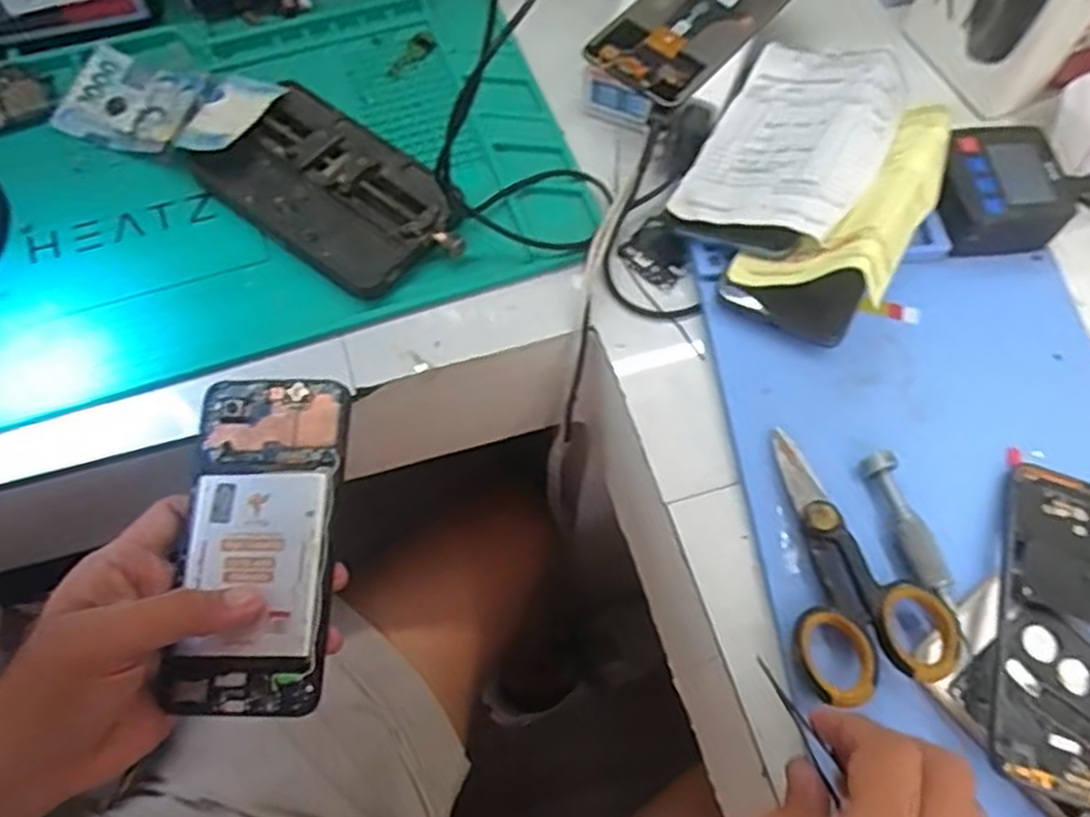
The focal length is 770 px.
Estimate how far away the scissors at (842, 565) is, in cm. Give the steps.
Opposite edges: (770, 446), (964, 647)
Physical size across the line of sight ≈ 13.7 cm
Size in the image = √((964 - 770)² + (647 - 446)²) = 279 px
Depth = focal length × physical size / size in the image = 770 × 13.7 / 279 = 37.8 cm
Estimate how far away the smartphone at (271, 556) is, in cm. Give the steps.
Opposite edges: (269, 380), (234, 717)
Physical size across the line of sight ≈ 16.2 cm
Size in the image = √((269 - 234)² + (717 - 380)²) = 339 px
Depth = focal length × physical size / size in the image = 770 × 16.2 / 339 = 36.8 cm
